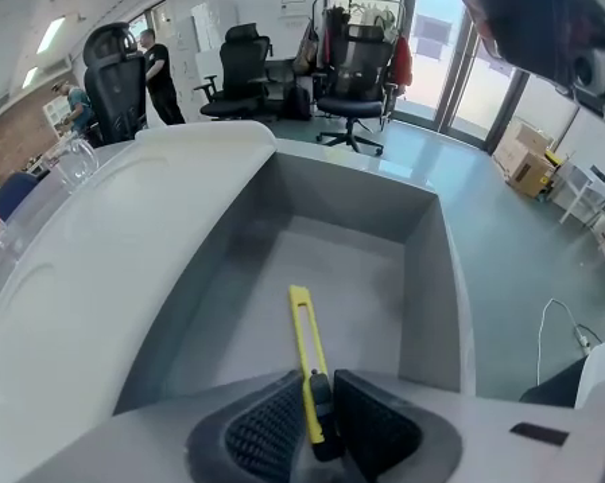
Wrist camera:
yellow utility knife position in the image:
<301, 327>
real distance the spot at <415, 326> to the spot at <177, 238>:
13.1 centimetres
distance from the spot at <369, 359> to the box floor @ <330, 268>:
6.9 centimetres
